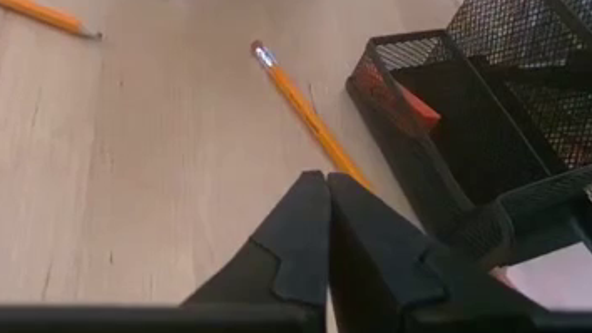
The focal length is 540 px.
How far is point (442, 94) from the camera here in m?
0.305

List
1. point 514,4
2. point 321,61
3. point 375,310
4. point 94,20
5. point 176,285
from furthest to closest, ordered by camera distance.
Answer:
point 321,61, point 94,20, point 514,4, point 176,285, point 375,310

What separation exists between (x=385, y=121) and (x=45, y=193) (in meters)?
0.168

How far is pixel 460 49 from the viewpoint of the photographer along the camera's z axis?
300 millimetres

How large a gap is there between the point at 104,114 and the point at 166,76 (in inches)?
1.58

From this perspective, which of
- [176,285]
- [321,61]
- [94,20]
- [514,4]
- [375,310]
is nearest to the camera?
[375,310]

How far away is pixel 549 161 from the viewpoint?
0.289m

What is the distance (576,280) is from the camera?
0.275 m

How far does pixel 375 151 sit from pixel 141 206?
12.6cm

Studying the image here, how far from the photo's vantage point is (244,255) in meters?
0.071

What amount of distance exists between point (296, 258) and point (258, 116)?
0.716ft

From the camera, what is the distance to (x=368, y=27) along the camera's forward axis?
34.6 centimetres

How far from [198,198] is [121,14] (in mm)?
121

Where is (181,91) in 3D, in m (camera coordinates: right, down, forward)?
(-0.060, -0.039, 0.278)

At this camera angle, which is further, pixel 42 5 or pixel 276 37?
pixel 276 37

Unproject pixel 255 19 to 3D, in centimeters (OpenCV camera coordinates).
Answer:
(-2.5, -8.9, 32.1)

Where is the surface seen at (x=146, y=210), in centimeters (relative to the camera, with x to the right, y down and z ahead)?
(-6.6, 1.9, 24.0)

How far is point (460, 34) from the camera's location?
0.297 metres

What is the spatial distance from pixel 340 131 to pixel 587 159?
124 millimetres

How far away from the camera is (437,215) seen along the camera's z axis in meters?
0.265

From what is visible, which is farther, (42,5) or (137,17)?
(137,17)

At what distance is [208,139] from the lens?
10.54 inches

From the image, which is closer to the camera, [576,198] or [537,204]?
[537,204]
